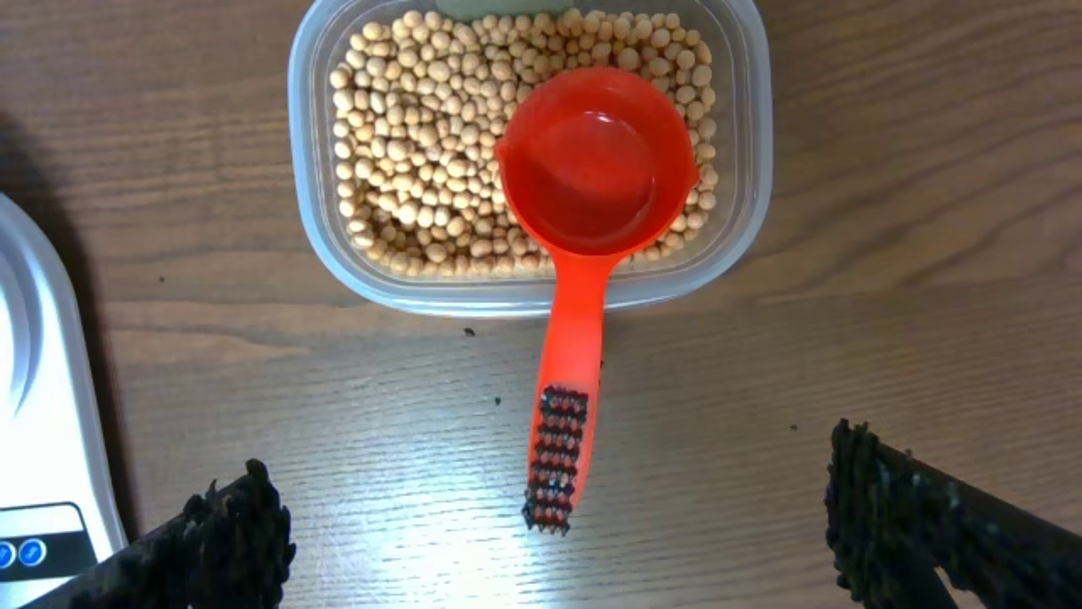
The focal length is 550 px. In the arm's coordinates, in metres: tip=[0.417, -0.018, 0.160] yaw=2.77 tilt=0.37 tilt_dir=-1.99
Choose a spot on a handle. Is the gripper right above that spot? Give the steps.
Handle: at (568, 373)
Spot straight below the gripper: (531, 389)
Gap right in the image ~ 0.012 m
Gap up in the image ~ 0.006 m
Image right, in the arm's axes = (cos(yaw), sin(yaw)) = (cos(2.77), sin(2.77)) = (-0.932, 0.363)
Image up, in the arm's axes = (-sin(yaw), cos(yaw)) = (-0.363, -0.932)
Move = gap right * image right + gap up * image up = 0.012 * (-0.932, 0.363) + 0.006 * (-0.363, -0.932) = (-0.013, -0.001) m
New position = tip + move = (0.417, -0.018) + (-0.013, -0.001) = (0.404, -0.019) m
Distance to move = sqrt((-0.013)**2 + (-0.001)**2) = 0.013 m
Lined up (within 0.02 m)? 0.013 < 0.02, so yes
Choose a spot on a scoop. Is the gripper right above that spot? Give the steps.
Scoop: at (599, 175)
Spot straight below the gripper: (531, 389)
Gap right in the image ~ 0.024 m
Gap up in the image ~ 0.075 m
Image right, in the arm's axes = (cos(yaw), sin(yaw)) = (cos(2.77), sin(2.77)) = (-0.932, 0.363)
Image up, in the arm's axes = (-sin(yaw), cos(yaw)) = (-0.363, -0.932)
Move = gap right * image right + gap up * image up = 0.024 * (-0.932, 0.363) + 0.075 * (-0.363, -0.932) = (-0.050, -0.061) m
New position = tip + move = (0.417, -0.018) + (-0.050, -0.061) = (0.367, -0.079) m
Distance to move = sqrt((-0.050)**2 + (-0.061)**2) = 0.079 m
Lined up (within 0.02 m)? 0.079 >= 0.02, so no
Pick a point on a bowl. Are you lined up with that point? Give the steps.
Bowl: at (648, 281)
Spot straight below the gripper: (531, 389)
Gap right in the image ~ 0.042 m
Gap up in the image ~ 0.037 m
Image right, in the arm's axes = (cos(yaw), sin(yaw)) = (cos(2.77), sin(2.77)) = (-0.932, 0.363)
Image up, in the arm's axes = (-sin(yaw), cos(yaw)) = (-0.363, -0.932)
Move = gap right * image right + gap up * image up = 0.042 * (-0.932, 0.363) + 0.037 * (-0.363, -0.932) = (-0.053, -0.019) m
New position = tip + move = (0.417, -0.018) + (-0.053, -0.019) = (0.364, -0.037) m
Distance to move = sqrt((-0.053)**2 + (-0.019)**2) = 0.056 m
Lined up (within 0.02 m)? 0.056 >= 0.02, so no
